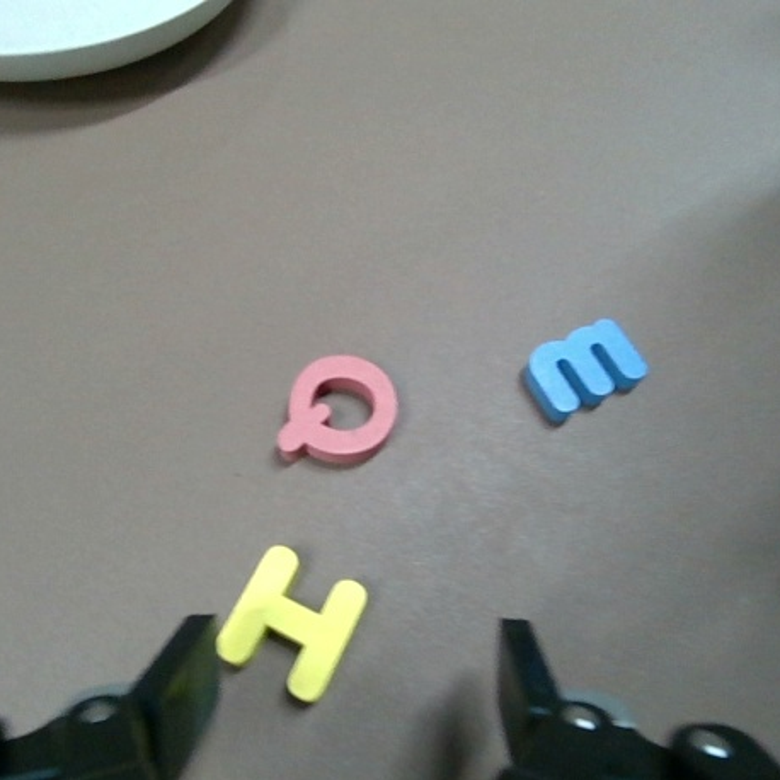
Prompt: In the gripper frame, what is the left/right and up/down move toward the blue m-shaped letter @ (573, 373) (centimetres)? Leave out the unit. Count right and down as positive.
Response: (6.6, -7.1)

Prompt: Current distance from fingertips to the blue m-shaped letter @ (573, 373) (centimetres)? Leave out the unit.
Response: 11.0

